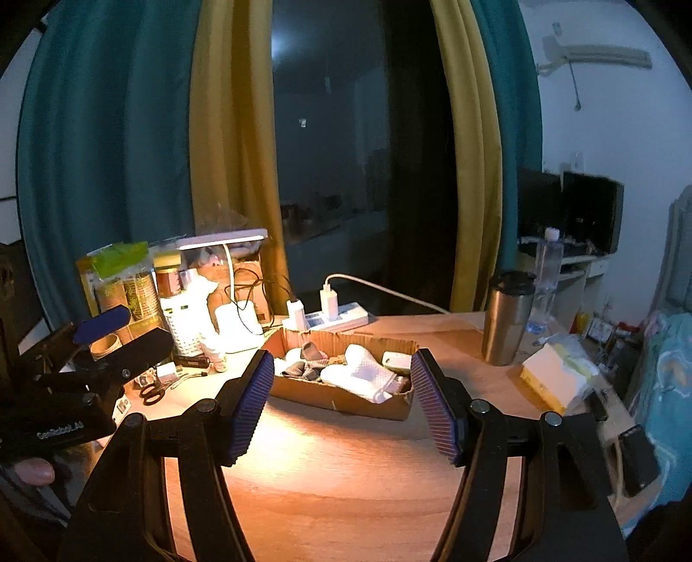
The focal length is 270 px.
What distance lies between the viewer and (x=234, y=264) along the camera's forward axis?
554mm

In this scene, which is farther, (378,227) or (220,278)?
(378,227)

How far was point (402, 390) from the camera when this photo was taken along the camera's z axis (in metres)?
0.384

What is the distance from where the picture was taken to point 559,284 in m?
1.055

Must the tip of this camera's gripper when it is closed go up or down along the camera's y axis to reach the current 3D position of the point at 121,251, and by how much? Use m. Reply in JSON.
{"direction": "up", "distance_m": 0.104}

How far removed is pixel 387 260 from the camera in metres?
1.101

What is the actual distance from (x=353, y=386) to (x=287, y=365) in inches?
5.97

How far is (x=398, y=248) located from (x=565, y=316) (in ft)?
3.787

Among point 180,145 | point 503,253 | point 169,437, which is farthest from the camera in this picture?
point 503,253

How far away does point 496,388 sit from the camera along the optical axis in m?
0.372

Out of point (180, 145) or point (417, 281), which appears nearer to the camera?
point (180, 145)

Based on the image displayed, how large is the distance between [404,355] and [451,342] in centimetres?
18.1

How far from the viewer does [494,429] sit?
6.3 centimetres

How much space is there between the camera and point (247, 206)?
0.680 m

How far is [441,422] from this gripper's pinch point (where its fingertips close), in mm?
62

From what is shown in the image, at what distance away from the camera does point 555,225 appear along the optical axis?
123.7 cm

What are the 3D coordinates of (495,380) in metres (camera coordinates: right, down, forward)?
(0.272, 0.171, 0.390)

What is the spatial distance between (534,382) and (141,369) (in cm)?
49.7

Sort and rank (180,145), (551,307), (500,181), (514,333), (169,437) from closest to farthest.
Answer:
(169,437), (514,333), (551,307), (180,145), (500,181)

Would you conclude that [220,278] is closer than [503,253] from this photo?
Yes

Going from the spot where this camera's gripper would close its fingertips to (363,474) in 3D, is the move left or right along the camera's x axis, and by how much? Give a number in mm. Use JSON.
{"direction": "right", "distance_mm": 27}

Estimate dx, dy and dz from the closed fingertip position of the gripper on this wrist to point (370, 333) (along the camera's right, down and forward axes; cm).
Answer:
(6.2, 7.5, 45.5)

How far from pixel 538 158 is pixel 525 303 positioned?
53.12 inches

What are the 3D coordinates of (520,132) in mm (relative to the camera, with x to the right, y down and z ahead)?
(990, -836, 1049)

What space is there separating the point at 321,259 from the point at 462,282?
56.1 cm

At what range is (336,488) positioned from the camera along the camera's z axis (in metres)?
0.257

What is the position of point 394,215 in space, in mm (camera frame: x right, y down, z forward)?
(218, -279, 1056)
